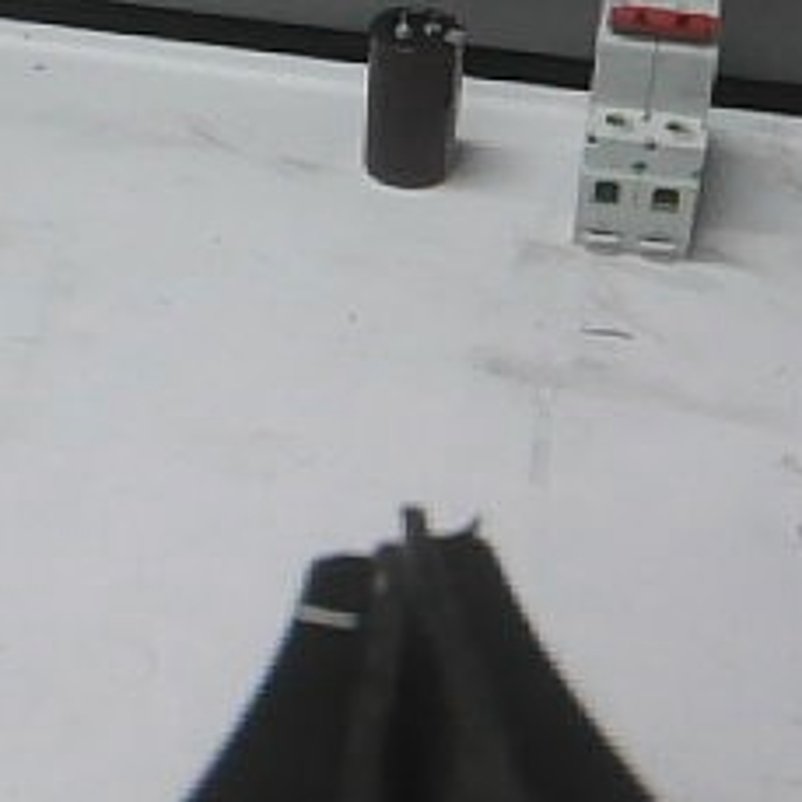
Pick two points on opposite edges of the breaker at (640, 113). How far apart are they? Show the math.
Physical span: about 3.5 cm
Endpoints: (588, 107), (706, 121)
Span in the image = sqrt((706 - 588)^2 + (121 - 107)^2) = 119 px
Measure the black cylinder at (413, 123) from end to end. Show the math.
Physical span: about 5.6 cm
Endpoints: (411, 187), (417, 9)
Span in the image = sqrt((417 - 411)^2 + (187 - 9)^2) = 178 px
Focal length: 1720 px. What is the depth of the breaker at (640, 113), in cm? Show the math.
Depth = focal length * physical span / span in the image = 1720 * 3.5 / 119 = 50.6 cm
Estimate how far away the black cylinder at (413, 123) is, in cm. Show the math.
Depth = focal length * physical span / span in the image = 1720 * 5.6 / 178 = 54.1 cm
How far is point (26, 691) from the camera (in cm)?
38.0
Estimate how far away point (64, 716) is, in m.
0.375
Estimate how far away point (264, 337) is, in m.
0.484
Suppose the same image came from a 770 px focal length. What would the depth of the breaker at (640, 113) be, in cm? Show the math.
Depth = focal length * physical span / span in the image = 770 * 3.5 / 119 = 22.6 cm
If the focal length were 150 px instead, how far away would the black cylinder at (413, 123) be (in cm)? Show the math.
Depth = focal length * physical span / span in the image = 150 * 5.6 / 178 = 4.7 cm
